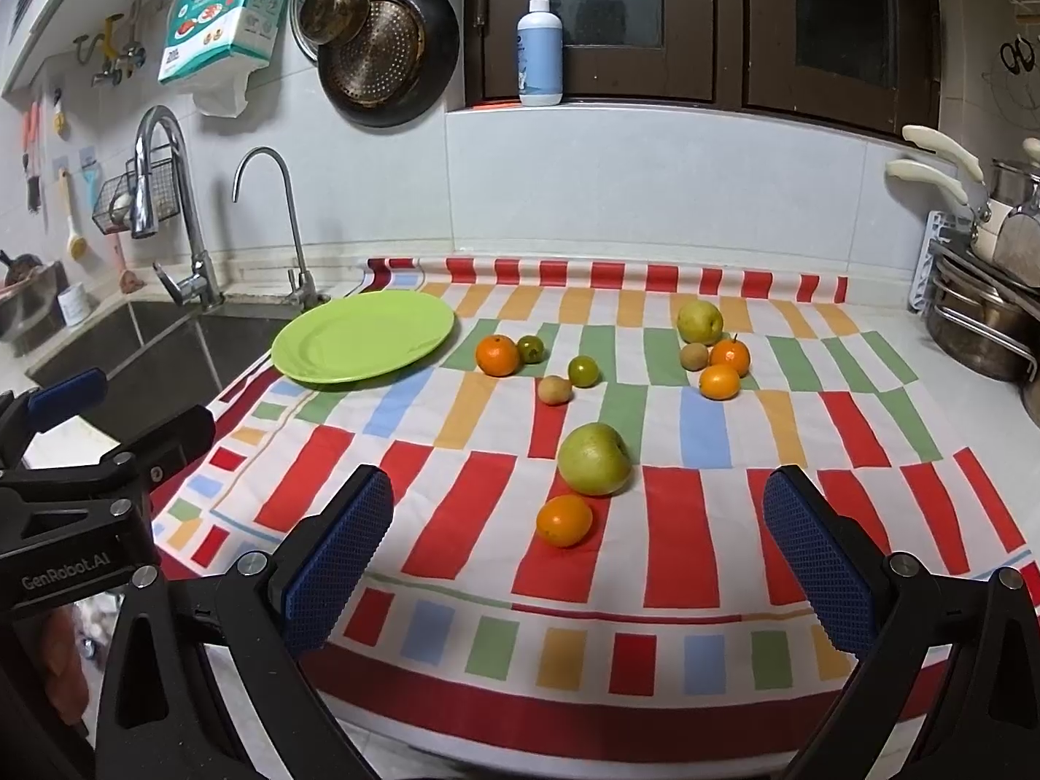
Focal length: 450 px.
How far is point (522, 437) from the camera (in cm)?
35.0
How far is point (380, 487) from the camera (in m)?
0.099
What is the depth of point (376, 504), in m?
0.096
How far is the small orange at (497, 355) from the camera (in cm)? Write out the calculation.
True size ≈ 4.3 cm
Opposite edges: (475, 355), (519, 355)
Size in pixels = 519 - 475 = 44 px
Distance = focal length * true size / size in pixels = 450 * 4.3 / 44 = 44.0 cm
